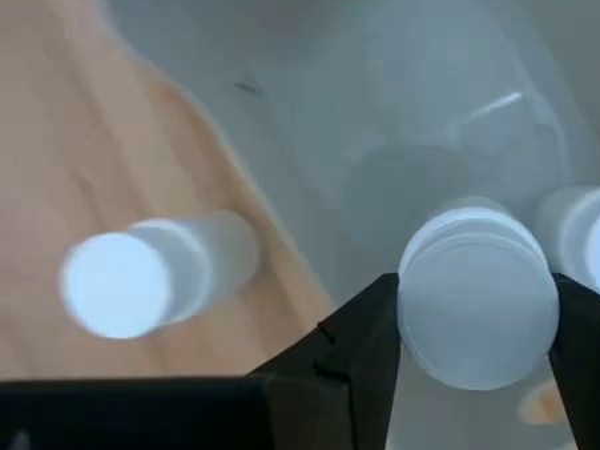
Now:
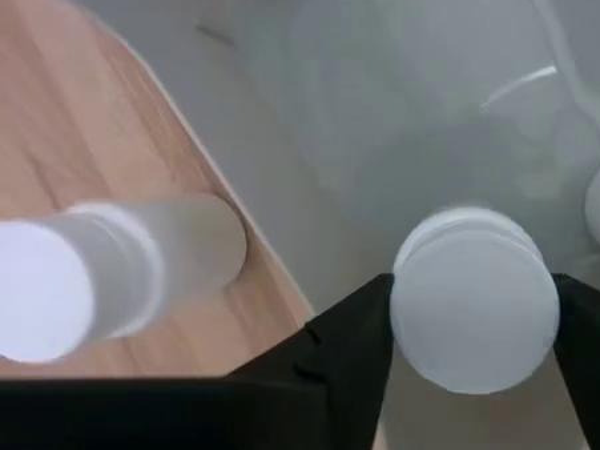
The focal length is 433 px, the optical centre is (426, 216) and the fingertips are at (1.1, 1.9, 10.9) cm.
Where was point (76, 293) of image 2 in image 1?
[155, 287]
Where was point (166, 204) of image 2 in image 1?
[204, 219]
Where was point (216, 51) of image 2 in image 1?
[249, 101]
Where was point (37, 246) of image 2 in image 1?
[127, 253]
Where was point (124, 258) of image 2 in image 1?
[187, 261]
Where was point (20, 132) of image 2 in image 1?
[74, 161]
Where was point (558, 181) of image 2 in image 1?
[522, 191]
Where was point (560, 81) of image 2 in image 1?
[524, 105]
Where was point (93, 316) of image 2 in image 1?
[168, 303]
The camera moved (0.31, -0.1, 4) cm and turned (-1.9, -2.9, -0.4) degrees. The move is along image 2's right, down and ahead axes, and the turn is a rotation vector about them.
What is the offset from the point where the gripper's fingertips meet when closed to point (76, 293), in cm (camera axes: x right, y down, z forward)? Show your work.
Same point in image 1: (155, 287)
Lens distortion: small
With the camera's turn undone = (155, 287) rotated by (1.9, 2.9, 0.4) degrees = (185, 269)
Disparity in x = 185 - 76 = 109 px
Pixels from centre = 185 - 426 = -241 px
Depth = (focal length × move right - pixels from centre × move ahead) / disparity = (433 × 0.31 - (-241) × 4) / 109 = (134.23 - (-964)) / 109 = 1098.23 / 109 = 10.1 cm
Right of the camera = (x - centre x) × depth / focal length = (76 - 426) × 10.1 / 433 = -8.2 cm
Down from the camera = (y - centre y) × depth / focal length = (293 - 216) × 10.1 / 433 = 1.8 cm
From the fingertips = (right, down, depth) - fingertips = (-8.2, 1.8, 10.1) - (1.1, 1.9, 10.9) = (-9.3, -0.1, -0.8) cm
If I closed now, would that point be between the fingertips? no
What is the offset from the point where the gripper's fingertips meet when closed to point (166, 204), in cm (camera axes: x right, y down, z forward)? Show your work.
Same point in image 1: (204, 219)
Lens distortion: small
With the camera's turn undone = (204, 219) rotated by (1.9, 2.9, 0.4) degrees = (231, 203)
Disparity in x = 231 - 166 = 65 px
Pixels from centre = 231 - 426 = -195 px
Depth = (focal length × move right - pixels from centre × move ahead) / disparity = (433 × 0.31 - (-195) × 4) / 65 = (134.23 - (-780)) / 65 = 914.23 / 65 = 14.1 cm
Right of the camera = (x - centre x) × depth / focal length = (166 - 426) × 14.1 / 433 = -8.5 cm
Down from the camera = (y - centre y) × depth / focal length = (204 - 216) × 14.1 / 433 = -0.4 cm
From the fingertips = (right, down, depth) - fingertips = (-8.5, -0.4, 14.1) - (1.1, 1.9, 10.9) = (-9.6, -2.3, 3.2) cm
If I closed now, would that point be between the fingertips? no
